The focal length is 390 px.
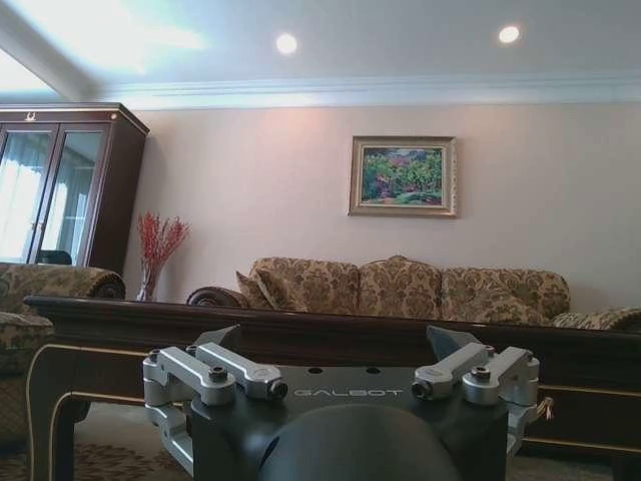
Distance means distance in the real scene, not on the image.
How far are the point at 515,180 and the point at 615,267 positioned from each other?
86.6cm

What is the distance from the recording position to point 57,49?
309.7cm

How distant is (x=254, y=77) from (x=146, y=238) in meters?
1.593

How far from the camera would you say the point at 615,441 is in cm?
66.7

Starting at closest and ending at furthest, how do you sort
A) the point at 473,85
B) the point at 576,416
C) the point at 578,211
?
the point at 576,416 → the point at 578,211 → the point at 473,85

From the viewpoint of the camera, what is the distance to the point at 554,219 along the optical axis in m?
2.743

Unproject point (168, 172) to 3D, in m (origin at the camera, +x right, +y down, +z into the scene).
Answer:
(-1.229, -0.588, 3.279)

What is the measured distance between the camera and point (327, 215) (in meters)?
2.996

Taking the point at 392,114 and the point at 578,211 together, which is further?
the point at 392,114

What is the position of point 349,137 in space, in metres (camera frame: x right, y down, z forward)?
(0.266, -0.837, 3.119)

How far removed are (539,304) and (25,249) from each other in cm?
350.8

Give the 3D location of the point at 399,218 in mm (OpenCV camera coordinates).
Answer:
(619, -179, 2912)

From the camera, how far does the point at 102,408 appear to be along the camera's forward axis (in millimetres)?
1959

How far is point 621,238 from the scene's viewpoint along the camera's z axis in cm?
264.9

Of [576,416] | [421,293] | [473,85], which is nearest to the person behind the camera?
[576,416]

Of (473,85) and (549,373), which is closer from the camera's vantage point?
(549,373)

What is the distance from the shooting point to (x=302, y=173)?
310.2 centimetres

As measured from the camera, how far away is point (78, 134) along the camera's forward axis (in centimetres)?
301.8

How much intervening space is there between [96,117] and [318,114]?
5.652 feet

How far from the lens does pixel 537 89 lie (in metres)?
2.981

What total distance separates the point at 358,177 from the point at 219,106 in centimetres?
137.1

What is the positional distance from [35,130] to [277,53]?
199.6cm

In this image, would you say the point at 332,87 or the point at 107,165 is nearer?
the point at 107,165
